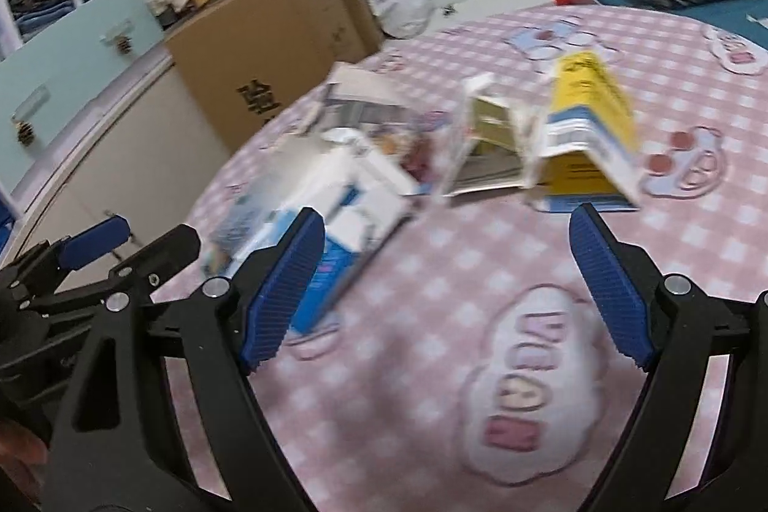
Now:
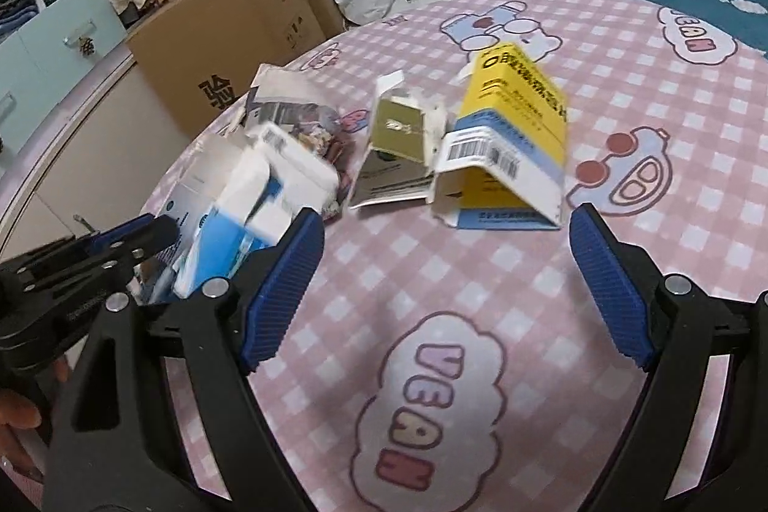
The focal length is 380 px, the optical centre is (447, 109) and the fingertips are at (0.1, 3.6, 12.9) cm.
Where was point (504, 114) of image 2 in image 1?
[595, 110]
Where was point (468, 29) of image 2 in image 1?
[531, 40]
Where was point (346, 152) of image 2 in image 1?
[426, 150]
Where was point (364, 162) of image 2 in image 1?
[464, 152]
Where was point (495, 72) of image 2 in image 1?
[581, 74]
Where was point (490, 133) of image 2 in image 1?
[587, 124]
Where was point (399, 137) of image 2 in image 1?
[495, 129]
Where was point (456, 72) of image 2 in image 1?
[526, 78]
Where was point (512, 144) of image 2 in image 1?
[603, 135]
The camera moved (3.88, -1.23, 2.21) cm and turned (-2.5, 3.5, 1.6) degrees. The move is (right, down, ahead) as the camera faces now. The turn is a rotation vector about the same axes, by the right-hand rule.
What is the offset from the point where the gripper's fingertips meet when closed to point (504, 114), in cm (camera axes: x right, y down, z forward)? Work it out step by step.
Match in image 1: (595, 110)
Lens distortion: too large to triangulate
Depth ≈ 17.0 cm
Right of the camera = (x − centre x) × depth / focal length = (504 − 447) × 17.0 / 380 = 2.5 cm
Down from the camera = (y − centre y) × depth / focal length = (114 − 109) × 17.0 / 380 = 0.2 cm
Offset = (right, down, depth) − fingertips = (2.5, 0.2, 17.0) − (0.1, 3.6, 12.9) = (2.4, -3.4, 4.1) cm
Between the fingers? no
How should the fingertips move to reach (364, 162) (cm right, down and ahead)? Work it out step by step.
Match in image 1: (464, 152)
Lens distortion: small
With the camera's turn undone = (464, 152) rotated by (2.5, -3.5, -1.6) degrees = (442, 135)
Parallax in x = 442 − 364 = 78 px
Pixels from centre = 442 − 447 = -5 px
Depth = (focal length × move right − pixels from centre × move ahead) / parallax = (380 × 3.88 − (-5) × 2.21) / 78 = (1474.4 − (-11.05)) / 78 = 1485.45 / 78 = 19.0 cm
Right of the camera ≈ -4.3 cm
Down from the camera ≈ 2.7 cm
Offset = (right, down, depth) − fingertips = (-4.3, 2.7, 19.0) − (0.1, 3.6, 12.9) = (-4.4, -0.9, 6.1) cm
Between the fingers? no
